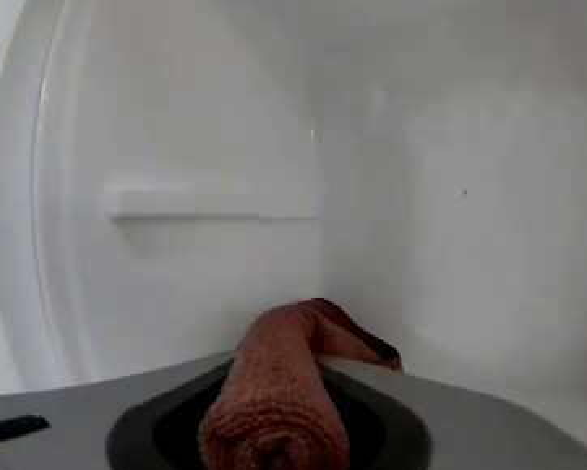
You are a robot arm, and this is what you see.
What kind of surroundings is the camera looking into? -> It's looking at plain, glossy white walls that meet in a corner.
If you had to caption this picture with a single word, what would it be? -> Towel
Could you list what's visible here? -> Rolled cloth, grey and black gripper, white walls, white ledge
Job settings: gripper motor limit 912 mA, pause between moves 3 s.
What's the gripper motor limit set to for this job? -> 912 mA
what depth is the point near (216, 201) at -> Approx. 111 mm
